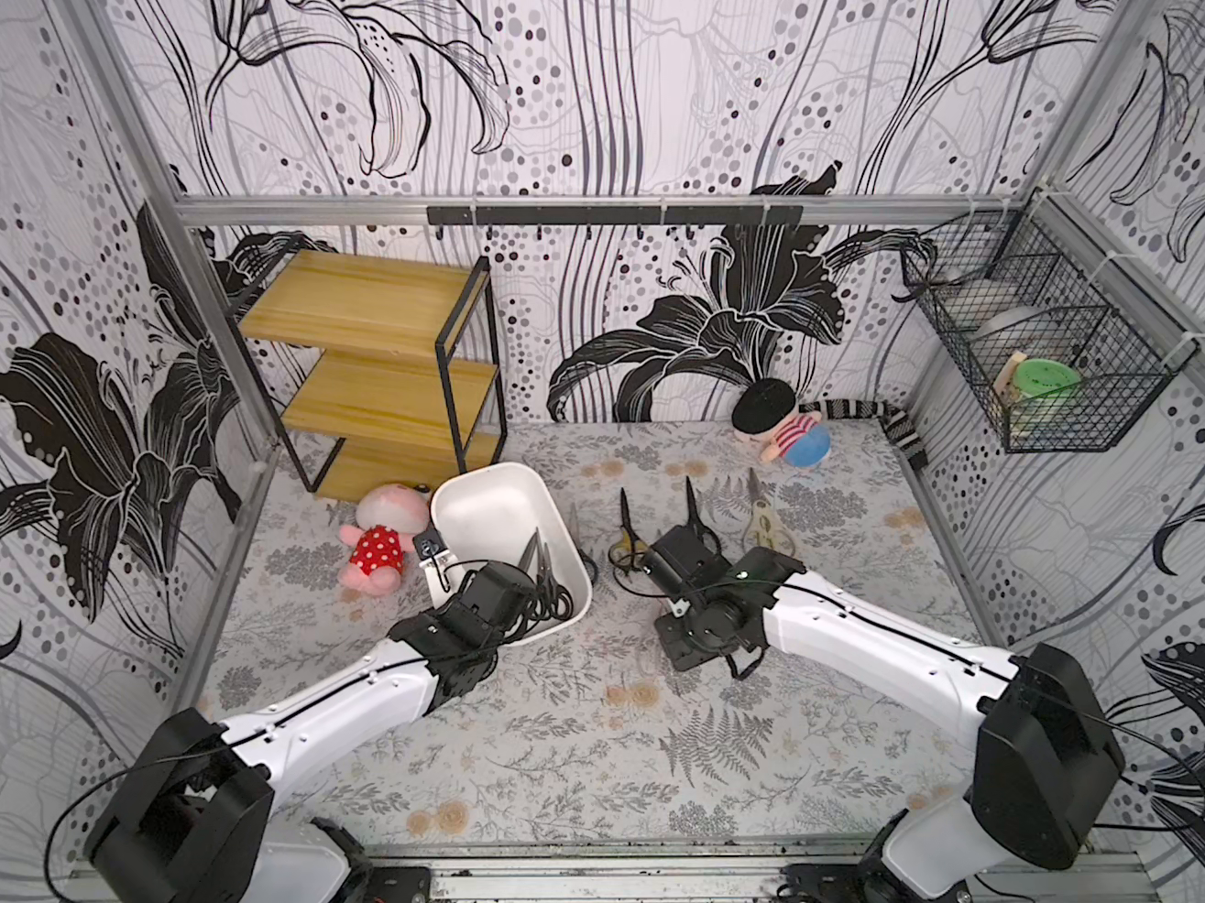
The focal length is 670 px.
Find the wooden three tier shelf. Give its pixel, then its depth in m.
(368, 374), 1.068 m
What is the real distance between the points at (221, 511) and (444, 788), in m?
0.615
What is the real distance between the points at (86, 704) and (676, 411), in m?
1.001
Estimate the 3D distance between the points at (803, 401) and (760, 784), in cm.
69.3
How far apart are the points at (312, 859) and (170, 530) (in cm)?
58.0
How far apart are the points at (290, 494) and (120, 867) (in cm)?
76.5
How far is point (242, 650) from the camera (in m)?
0.962
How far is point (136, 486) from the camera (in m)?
0.890
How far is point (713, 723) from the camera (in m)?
0.887
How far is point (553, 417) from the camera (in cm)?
126.8
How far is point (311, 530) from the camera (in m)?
1.096
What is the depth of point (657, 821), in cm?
81.2
